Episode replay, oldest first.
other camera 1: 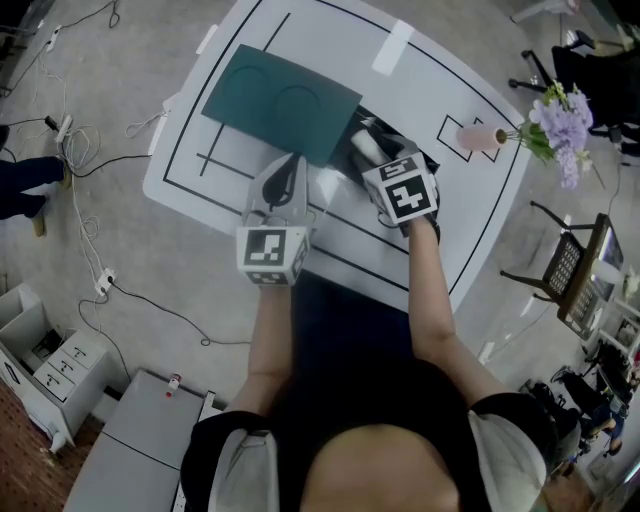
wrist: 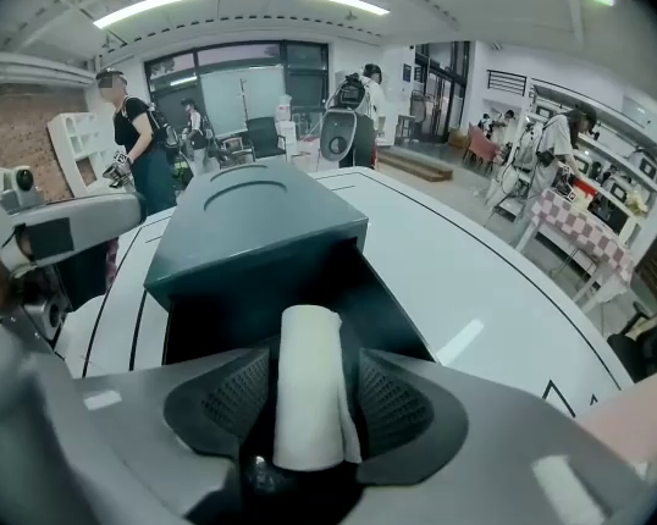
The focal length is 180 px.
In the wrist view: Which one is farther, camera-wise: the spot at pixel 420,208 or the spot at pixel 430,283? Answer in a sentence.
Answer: Measured from the camera, the farther of the spot at pixel 420,208 and the spot at pixel 430,283 is the spot at pixel 420,208.
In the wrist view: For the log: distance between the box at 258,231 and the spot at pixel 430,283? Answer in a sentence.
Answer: The straight-line distance between the box at 258,231 and the spot at pixel 430,283 is 16.5 cm.
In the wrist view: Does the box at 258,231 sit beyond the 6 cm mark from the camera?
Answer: yep
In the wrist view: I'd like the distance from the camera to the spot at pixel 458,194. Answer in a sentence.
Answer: The range from the camera to the spot at pixel 458,194 is 250.5 cm.
